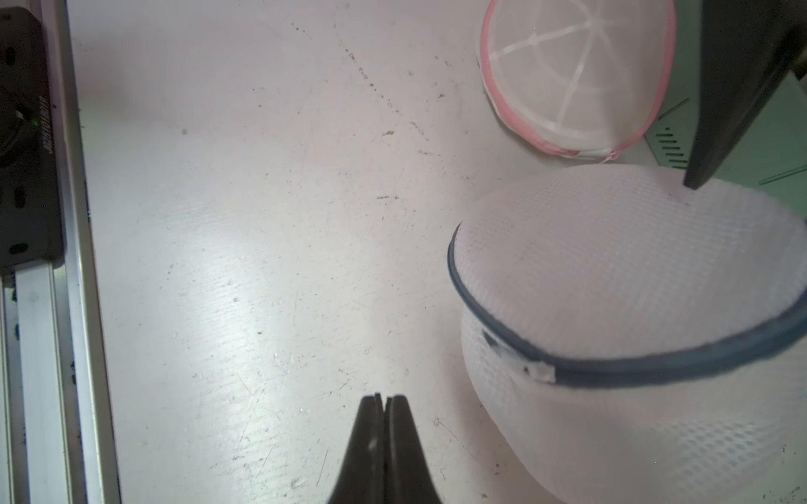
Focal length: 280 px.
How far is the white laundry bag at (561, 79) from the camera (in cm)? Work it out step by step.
Real size ≈ 14.2 cm
Opposite edges: (483, 79), (668, 79)
Size in pixels = 668 - 483 = 185 px
Distance = focal length × real size / size in pixels = 280 × 14.2 / 185 = 21.5 cm
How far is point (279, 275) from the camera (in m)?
0.211
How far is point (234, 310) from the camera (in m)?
0.203
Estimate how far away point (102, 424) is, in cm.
18.0
